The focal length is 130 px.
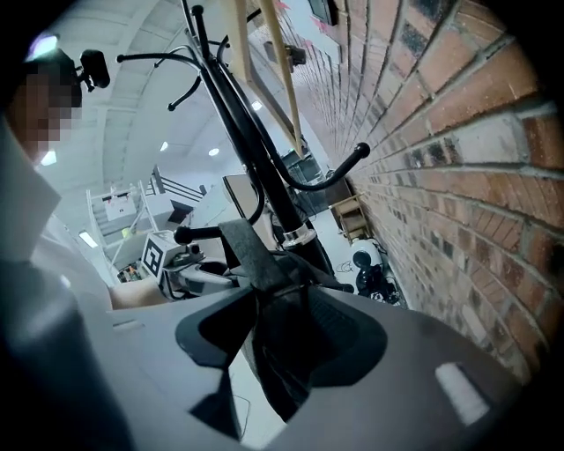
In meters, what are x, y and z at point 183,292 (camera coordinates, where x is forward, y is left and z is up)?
(0.182, 0.169, -0.116)

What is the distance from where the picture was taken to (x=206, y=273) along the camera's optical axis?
186 millimetres

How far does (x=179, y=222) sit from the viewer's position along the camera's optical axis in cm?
369.7

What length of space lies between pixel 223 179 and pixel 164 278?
1.90 meters

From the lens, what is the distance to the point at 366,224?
1.54 m

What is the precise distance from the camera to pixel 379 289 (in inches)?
33.05

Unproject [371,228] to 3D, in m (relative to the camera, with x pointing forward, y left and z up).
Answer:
(1.532, -1.145, -0.057)

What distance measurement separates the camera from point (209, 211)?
214.8cm

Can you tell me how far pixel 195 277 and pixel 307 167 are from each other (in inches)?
207.42

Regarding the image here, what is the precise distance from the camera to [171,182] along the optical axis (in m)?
3.64

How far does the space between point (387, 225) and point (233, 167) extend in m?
5.41

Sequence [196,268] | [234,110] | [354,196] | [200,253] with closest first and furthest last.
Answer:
[234,110] < [196,268] < [200,253] < [354,196]

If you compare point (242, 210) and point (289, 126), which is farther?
point (242, 210)

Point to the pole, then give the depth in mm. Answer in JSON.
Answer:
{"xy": [256, 158], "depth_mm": 167}

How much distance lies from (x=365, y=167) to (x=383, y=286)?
0.91 metres

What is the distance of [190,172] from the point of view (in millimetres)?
4322

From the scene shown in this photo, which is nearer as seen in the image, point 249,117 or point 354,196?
point 249,117

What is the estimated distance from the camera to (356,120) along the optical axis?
47.9 centimetres

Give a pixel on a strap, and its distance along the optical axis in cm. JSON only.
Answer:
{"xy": [251, 255], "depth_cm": 10.6}
